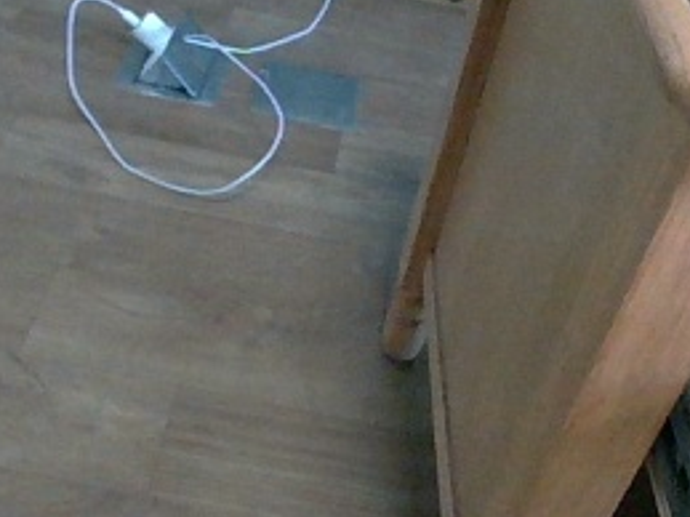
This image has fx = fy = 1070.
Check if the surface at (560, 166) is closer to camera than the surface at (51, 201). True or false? true
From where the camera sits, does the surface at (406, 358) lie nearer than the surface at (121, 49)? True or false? true
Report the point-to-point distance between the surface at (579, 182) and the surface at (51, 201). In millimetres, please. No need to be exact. I get 703 millimetres.
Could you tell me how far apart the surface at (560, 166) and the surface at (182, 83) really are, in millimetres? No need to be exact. 832 millimetres or so.
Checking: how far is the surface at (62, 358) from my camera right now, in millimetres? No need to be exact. 888 millimetres from the camera.
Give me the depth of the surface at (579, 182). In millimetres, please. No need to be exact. The surface at (579, 182) sits about 468 millimetres away.
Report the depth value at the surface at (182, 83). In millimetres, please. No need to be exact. Roughly 1262 millimetres.
